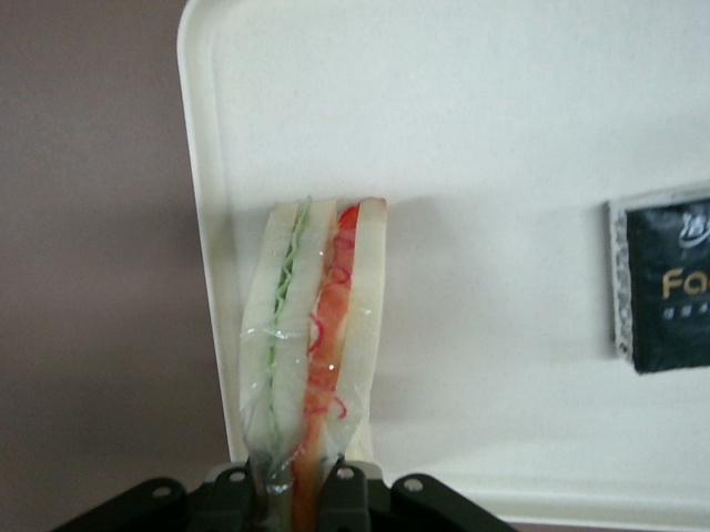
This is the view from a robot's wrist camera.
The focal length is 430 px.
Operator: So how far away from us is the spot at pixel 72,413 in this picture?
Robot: 257 mm.
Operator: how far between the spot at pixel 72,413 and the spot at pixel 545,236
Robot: 285 mm.
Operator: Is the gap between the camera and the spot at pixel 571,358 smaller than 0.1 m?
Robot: Nope.
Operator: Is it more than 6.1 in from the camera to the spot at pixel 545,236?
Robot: Yep.
